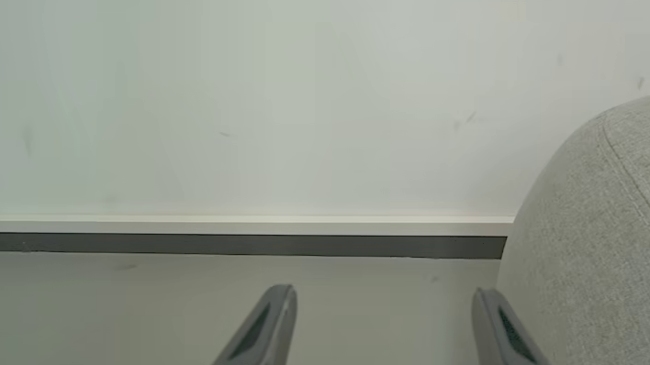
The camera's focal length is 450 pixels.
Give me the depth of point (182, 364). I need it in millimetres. The distance from the camera to point (182, 364) is 546 millimetres.
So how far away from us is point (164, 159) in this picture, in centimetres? In camera coordinates, point (164, 159) has a depth of 64.3 centimetres.
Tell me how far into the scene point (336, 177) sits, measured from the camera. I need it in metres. From the lens, point (336, 177) is about 0.608 metres away.
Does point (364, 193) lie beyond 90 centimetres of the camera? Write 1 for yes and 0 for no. 0
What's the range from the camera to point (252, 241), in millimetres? Measured from the camera, point (252, 241) is 692 millimetres away.
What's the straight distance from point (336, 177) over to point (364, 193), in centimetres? From point (336, 177) to point (364, 193) it is 4.4 centimetres.
